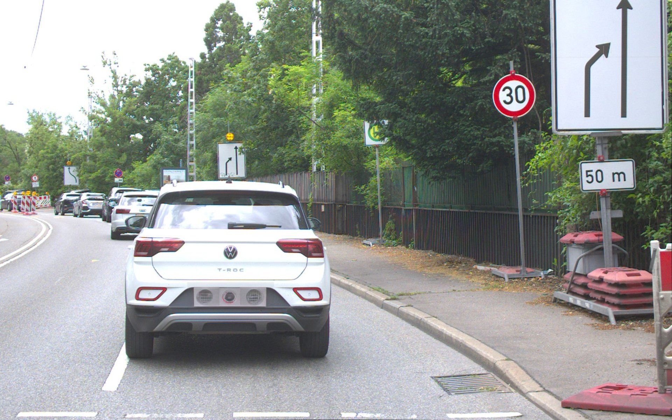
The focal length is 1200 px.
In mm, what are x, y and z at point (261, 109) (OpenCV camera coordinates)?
(-3336, -4407, 55425)

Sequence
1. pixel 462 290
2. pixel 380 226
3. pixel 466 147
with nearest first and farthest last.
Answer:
pixel 462 290, pixel 466 147, pixel 380 226

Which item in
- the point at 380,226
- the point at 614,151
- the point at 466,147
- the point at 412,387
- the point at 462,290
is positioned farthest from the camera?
the point at 380,226

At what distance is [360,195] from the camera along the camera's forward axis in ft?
118

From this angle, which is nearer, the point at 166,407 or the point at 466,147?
the point at 166,407

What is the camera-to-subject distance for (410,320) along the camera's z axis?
45.1ft

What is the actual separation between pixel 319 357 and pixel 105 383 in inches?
72.3

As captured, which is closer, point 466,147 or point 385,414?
point 385,414

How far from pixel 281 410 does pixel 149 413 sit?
88 cm

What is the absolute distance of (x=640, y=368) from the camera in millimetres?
9212

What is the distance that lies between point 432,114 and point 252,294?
13.0 metres

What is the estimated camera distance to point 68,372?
971 cm

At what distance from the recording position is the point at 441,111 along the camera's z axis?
19269 millimetres

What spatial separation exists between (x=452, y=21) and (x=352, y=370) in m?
8.52

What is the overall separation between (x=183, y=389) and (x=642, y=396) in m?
3.35

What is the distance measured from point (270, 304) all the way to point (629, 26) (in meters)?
5.52

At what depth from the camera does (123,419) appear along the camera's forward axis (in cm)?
780

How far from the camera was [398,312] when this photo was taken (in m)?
14.6

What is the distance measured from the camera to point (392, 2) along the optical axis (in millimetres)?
17965

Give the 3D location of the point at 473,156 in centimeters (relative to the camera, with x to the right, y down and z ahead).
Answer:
(235, -83, 2026)

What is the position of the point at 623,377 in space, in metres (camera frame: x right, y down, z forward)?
(2.17, 1.28, 9.00)

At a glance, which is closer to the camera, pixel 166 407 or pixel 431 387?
pixel 166 407

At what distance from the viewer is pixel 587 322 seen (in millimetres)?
12205
